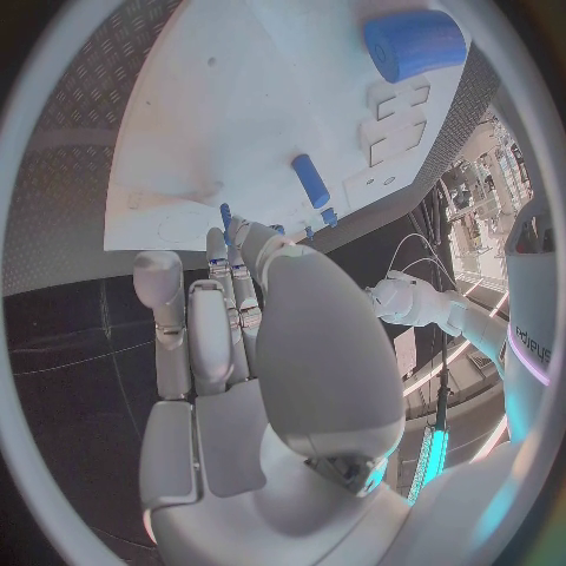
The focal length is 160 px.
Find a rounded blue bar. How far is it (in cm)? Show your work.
Location: (309, 177)
Edges: (298, 156), (324, 205)
Apparent size = √((324 − 298)² + (205 − 156)²) = 55 px
Real size ≈ 4.3 cm
Distance = focal length × real size ÷ apparent size = 160 × 4.3 ÷ 55 = 12.5 cm
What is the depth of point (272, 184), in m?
0.158
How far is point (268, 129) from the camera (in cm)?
9.4
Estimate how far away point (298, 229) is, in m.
0.321
